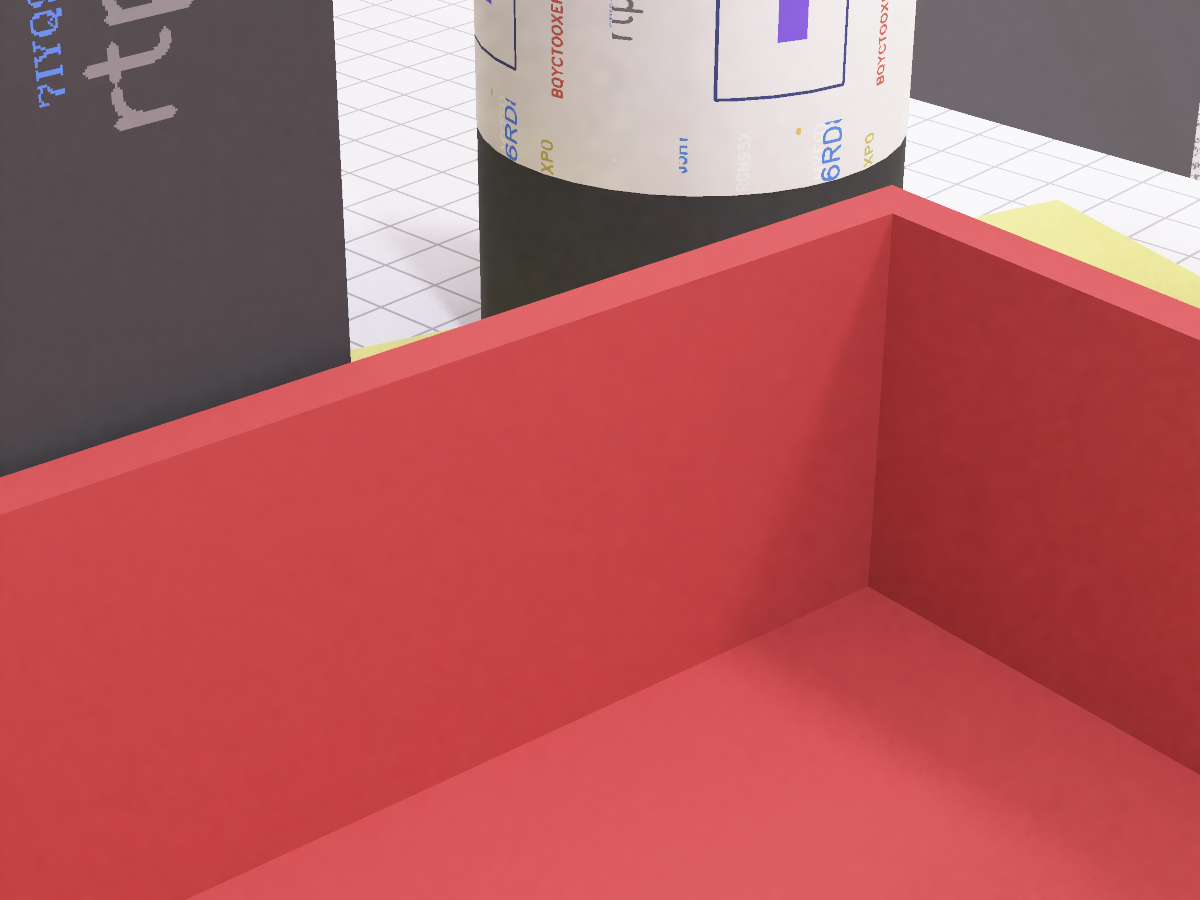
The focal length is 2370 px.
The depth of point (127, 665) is 10 inches.
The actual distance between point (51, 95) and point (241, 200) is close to 1 inch.
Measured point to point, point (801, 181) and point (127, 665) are 6 inches apart.
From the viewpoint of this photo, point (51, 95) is 10 inches away.
